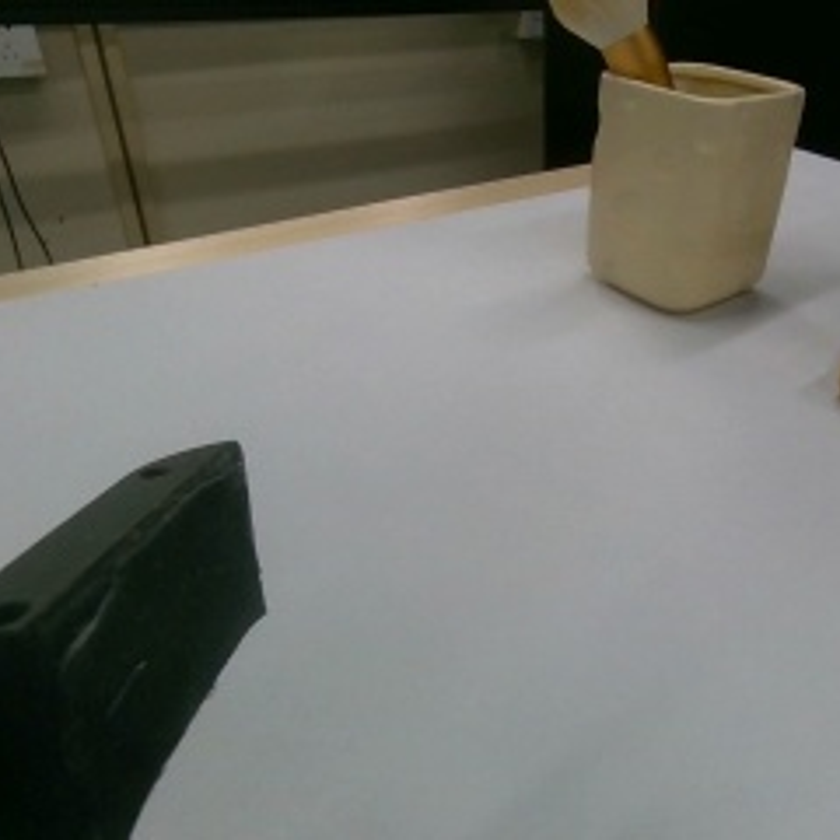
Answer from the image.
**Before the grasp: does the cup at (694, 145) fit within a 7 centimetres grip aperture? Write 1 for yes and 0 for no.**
0

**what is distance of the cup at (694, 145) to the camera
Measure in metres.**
The estimated depth of the cup at (694, 145) from the camera is 0.347 metres.

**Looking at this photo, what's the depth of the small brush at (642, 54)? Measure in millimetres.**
The distance from the camera to the small brush at (642, 54) is 358 millimetres.

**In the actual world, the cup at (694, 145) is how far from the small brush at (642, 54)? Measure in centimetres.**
The estimated distance from the small brush at (642, 54) to the cup at (694, 145) is 5.4 centimetres.

